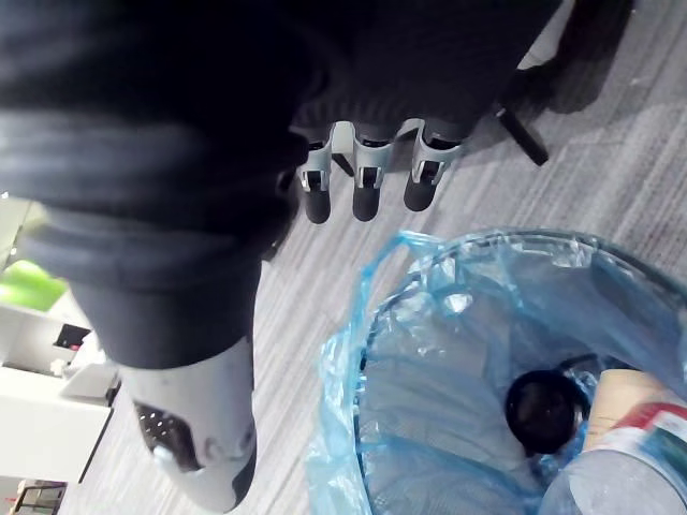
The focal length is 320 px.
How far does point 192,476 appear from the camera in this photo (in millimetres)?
118

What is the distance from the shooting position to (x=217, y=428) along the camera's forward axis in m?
0.112

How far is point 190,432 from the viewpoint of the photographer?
10.9 centimetres

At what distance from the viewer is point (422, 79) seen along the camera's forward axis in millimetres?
58

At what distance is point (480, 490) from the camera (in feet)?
0.935

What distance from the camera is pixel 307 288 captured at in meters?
0.977

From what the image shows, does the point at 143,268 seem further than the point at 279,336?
No

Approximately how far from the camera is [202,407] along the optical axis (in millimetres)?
105

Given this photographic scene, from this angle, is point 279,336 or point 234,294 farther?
point 279,336

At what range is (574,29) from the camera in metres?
0.521

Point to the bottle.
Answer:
(628, 472)

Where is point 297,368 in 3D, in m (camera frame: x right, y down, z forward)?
(-0.100, 0.255, 0.849)

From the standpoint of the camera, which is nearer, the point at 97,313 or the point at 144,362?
the point at 97,313

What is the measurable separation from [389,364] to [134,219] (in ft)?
0.806

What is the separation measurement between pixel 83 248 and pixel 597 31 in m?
0.714

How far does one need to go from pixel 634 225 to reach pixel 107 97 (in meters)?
0.495

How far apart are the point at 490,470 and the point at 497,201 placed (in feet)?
1.270

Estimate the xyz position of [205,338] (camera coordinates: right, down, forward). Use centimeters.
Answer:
(-3.6, 1.9, 9.0)
